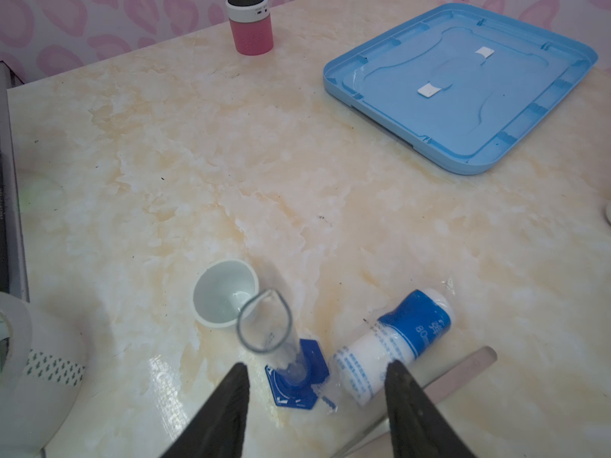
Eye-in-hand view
[request] Are you pointing at the small round white dish @ <224, 293> closely enough that the miss is under 5 centimetres?
(1) No (2) Yes
[reply] (1)
[request] How much do the fingers need to go left or right to get in line with the pale blue plastic lid @ <461, 82>?
(1) right by 20.0 centimetres (2) left by 20.0 centimetres
[reply] (1)
[request] Gripper aimed at the blue printed label @ <395, 345>, within 4.5 centimetres?
(1) No (2) Yes
[reply] (1)
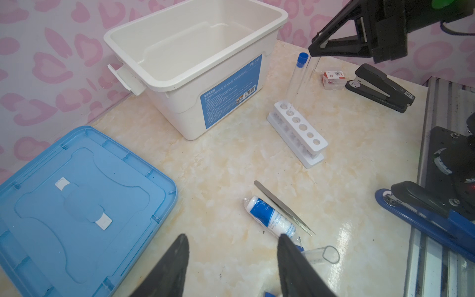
[request] How much do the fingers need to go left or right to get in line with the white rack @ <307, 131>?
(1) left by 16.2 centimetres (2) right by 16.2 centimetres
[reply] (2)
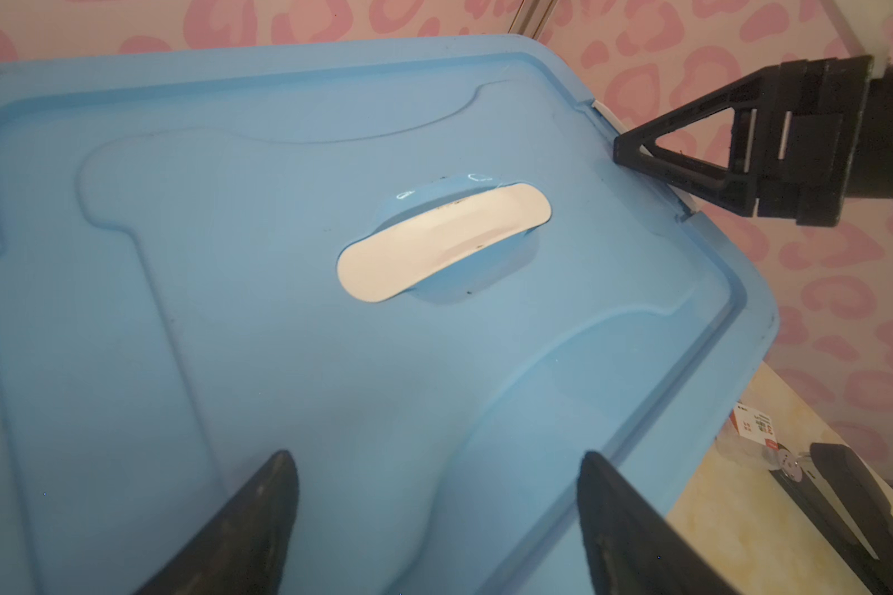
[request] How much do the fingers need to go left or right to get in line with the white oval handle @ <445, 240>?
[reply] Right by 0.7 centimetres
